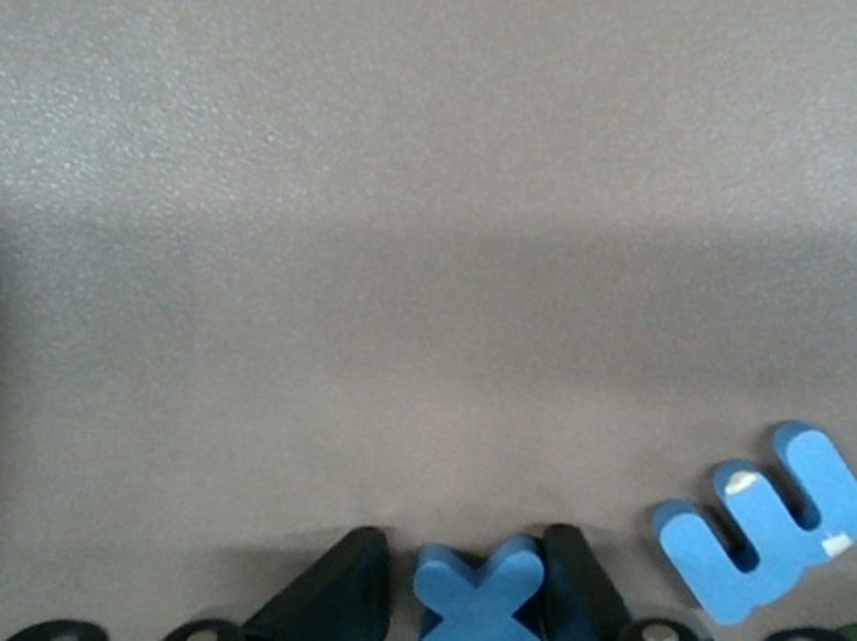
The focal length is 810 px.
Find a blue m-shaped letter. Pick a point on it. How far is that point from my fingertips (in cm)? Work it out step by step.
Where the fingertips would meet: at (463, 599), depth ≈ 16.4 cm
Blue m-shaped letter: at (760, 522), depth ≈ 14.8 cm
Ahead = object depth - fingertip depth = 14.8 - 16.4 = -1.6 cm
Right of the fingertips ≈ 5.6 cm
Down from the fingertips ≈ -2.1 cm
Distance = √(ahead² + right² + down²) = √((-1.6)² + 5.6² + (-2.1)²) = 6.2 cm
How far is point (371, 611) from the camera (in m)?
0.132
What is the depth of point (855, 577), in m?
0.156
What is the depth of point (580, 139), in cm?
14.6
